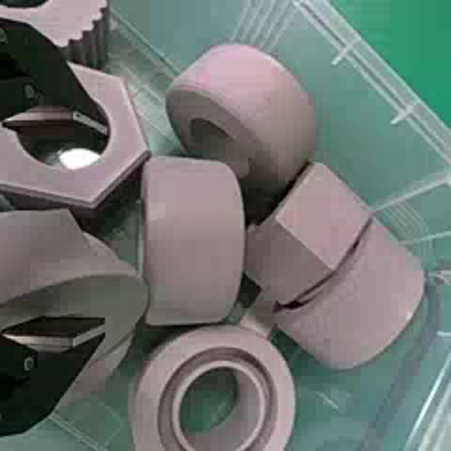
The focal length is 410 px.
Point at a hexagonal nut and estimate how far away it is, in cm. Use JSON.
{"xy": [301, 243], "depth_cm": 23.8}
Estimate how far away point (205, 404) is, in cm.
28.6
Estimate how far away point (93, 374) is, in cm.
21.4
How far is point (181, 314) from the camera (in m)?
0.224
